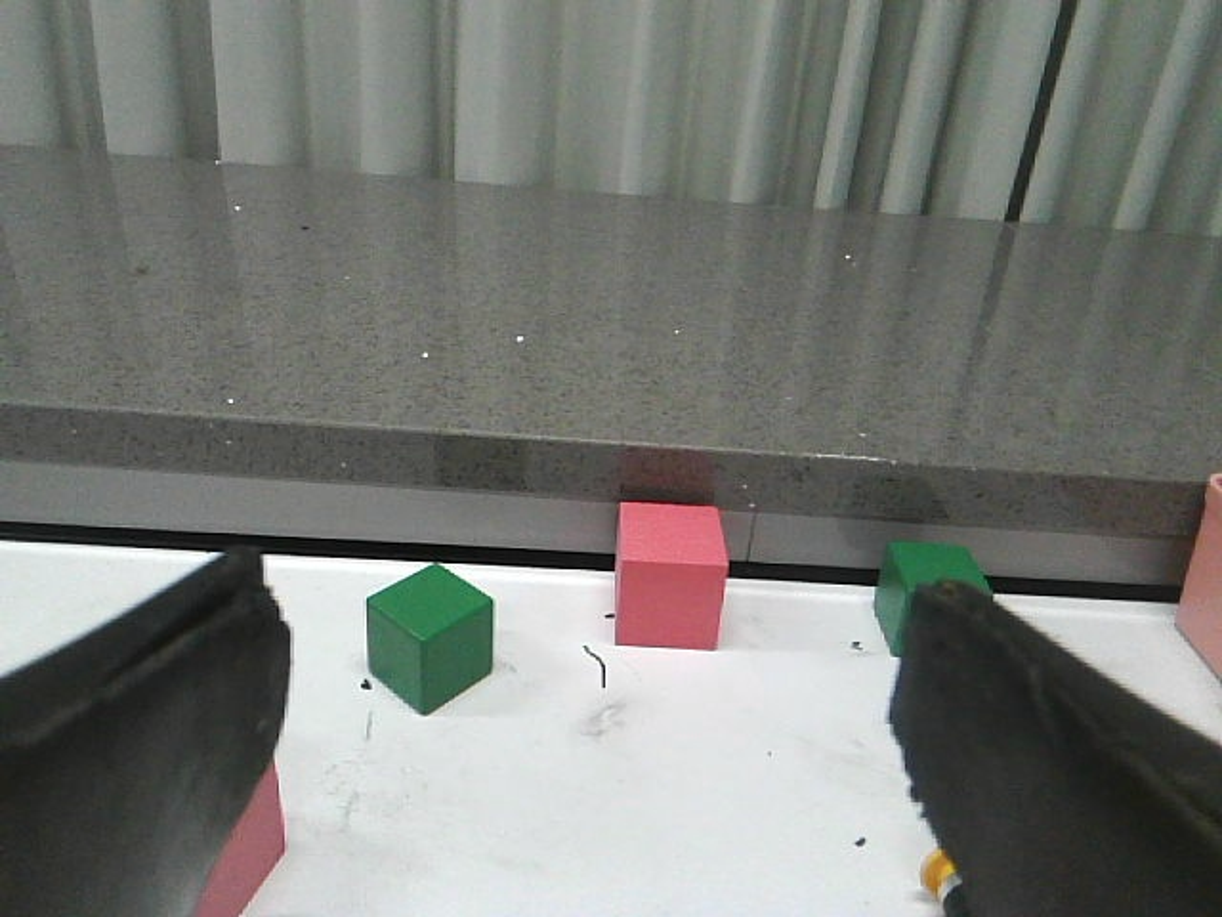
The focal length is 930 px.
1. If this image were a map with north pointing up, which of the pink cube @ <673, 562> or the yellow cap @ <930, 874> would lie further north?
the pink cube
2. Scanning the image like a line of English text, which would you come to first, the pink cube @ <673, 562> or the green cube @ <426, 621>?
the green cube
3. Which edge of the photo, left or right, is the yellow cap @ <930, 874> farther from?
left
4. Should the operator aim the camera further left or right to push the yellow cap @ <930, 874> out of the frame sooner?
left
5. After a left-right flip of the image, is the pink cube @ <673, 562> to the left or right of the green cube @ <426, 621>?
left
